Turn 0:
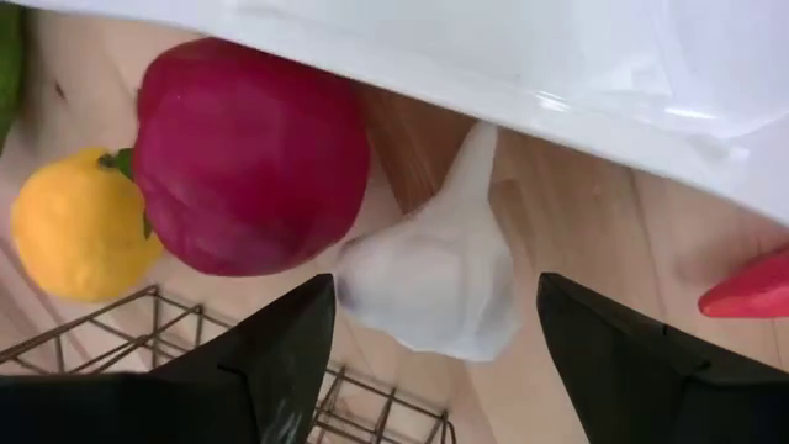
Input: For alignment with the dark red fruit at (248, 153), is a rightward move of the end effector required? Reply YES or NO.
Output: NO
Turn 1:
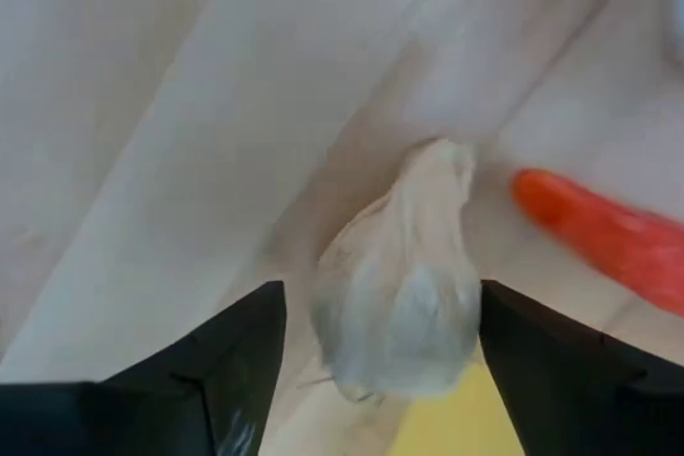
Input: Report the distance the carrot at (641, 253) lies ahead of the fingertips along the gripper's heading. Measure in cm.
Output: 0.5 centimeters
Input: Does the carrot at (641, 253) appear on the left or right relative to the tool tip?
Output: right
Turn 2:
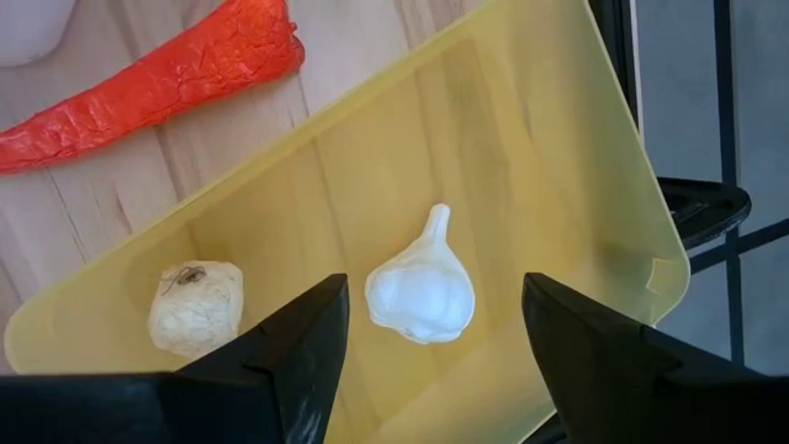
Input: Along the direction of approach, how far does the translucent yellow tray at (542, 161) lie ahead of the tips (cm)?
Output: 15.6 centimeters
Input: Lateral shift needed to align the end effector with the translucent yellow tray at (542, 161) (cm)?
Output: right: 8.1 centimeters
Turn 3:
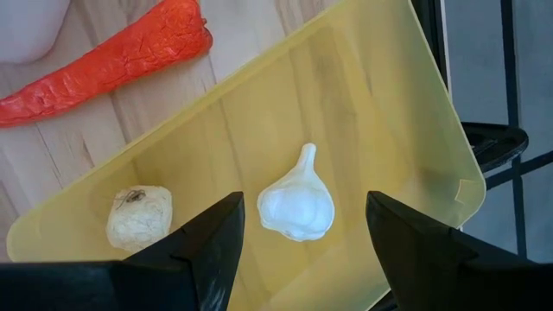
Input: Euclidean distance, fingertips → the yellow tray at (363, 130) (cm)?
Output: 16.2 centimeters
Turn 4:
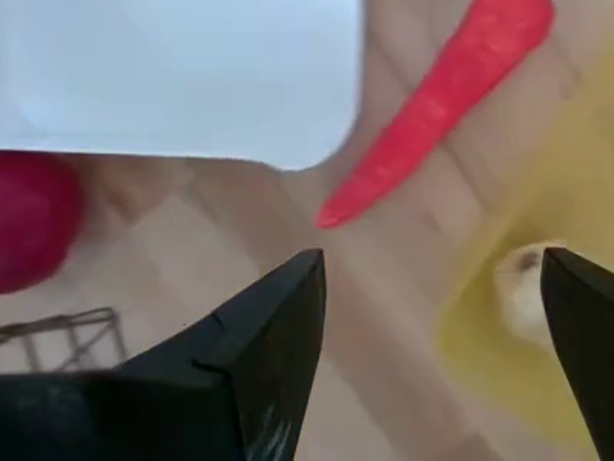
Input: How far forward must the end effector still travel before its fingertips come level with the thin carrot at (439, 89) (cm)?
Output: 12.0 centimeters
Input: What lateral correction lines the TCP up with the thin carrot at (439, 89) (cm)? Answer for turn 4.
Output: right: 1.3 centimeters
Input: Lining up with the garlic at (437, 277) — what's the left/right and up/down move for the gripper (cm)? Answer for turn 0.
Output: right: 0.0 centimeters, then up: 0.6 centimeters
